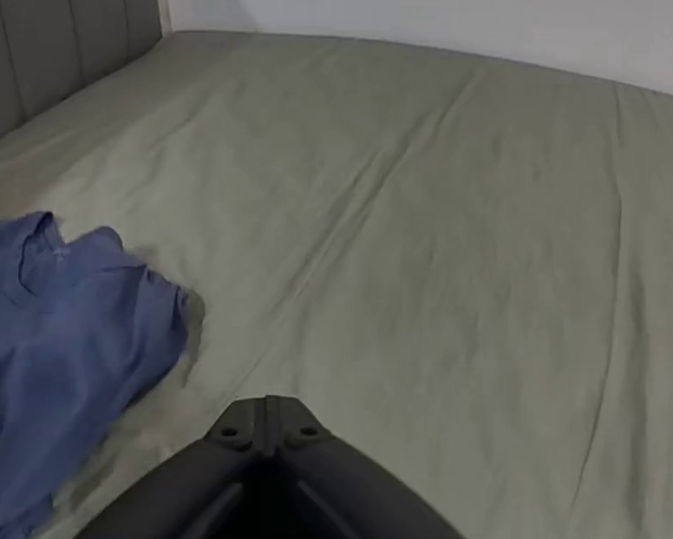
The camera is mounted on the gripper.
The distance from the camera to pixel column 499, row 33 is 0.906m.
Seen from the camera, pixel column 335, row 7 lies at a depth of 0.949m.
The estimated depth of pixel column 137, row 465 from the camera is 0.295m.
The real-world distance between pixel column 347, row 457 and pixel column 499, row 33 is approximately 1.022m.
The Euclidean distance from pixel column 258, row 26 to pixel column 370, row 307 measures 0.854m.
